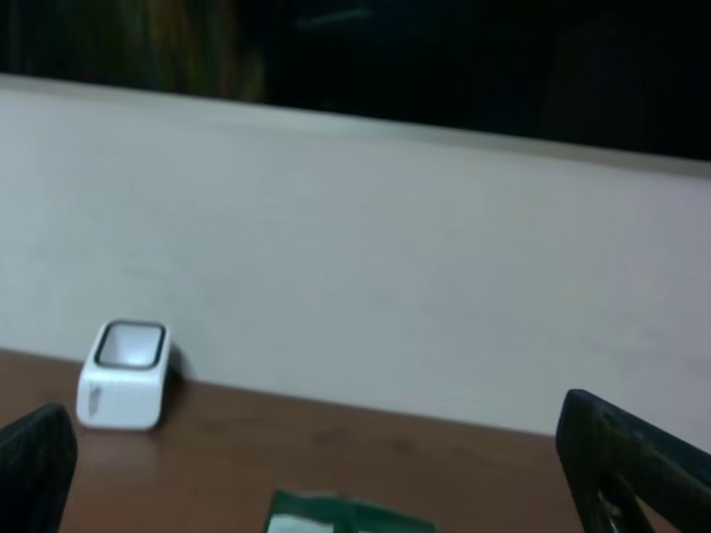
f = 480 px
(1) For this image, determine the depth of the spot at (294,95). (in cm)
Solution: 61.1 cm
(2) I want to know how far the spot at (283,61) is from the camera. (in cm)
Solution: 60.2 cm
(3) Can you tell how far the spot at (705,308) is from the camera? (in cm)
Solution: 64.3 cm
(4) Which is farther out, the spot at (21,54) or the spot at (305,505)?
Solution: The spot at (21,54)
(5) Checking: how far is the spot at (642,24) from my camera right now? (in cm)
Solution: 61.4 cm
